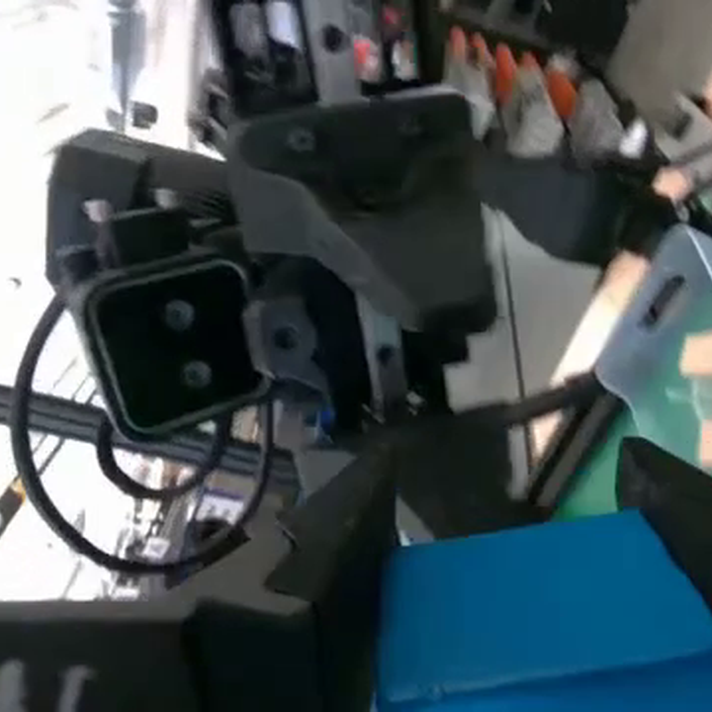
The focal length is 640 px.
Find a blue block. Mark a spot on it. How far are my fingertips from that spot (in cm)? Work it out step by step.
Where the fingertips would meet: pixel (498, 469), depth: about 10.9 cm
Blue block: pixel (542, 602), depth: about 7.6 cm
Forward = object depth - fingertip depth = 7.6 - 10.9 = -3.3 cm
Right of the fingertips: about 0.2 cm
Down from the fingertips: about 1.0 cm
Total distance = sqrt(forward^2 + right^2 + down^2) = sqrt((-3.3)^2 + 0.2^2 + 1.0^2) = 3.5 cm
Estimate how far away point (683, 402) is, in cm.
48.5
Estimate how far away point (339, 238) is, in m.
0.124
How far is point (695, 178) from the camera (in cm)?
51.1
